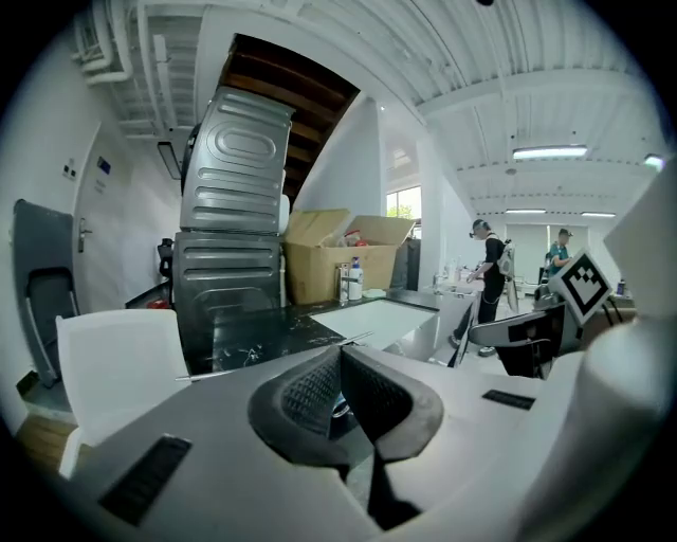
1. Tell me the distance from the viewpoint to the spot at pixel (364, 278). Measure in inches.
33.8
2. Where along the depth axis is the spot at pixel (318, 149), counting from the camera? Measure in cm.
174.8
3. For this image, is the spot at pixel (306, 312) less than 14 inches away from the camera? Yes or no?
No
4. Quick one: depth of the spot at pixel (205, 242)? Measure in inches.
23.9
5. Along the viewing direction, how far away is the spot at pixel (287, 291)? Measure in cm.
102.1
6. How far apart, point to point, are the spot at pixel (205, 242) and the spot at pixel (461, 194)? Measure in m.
5.009
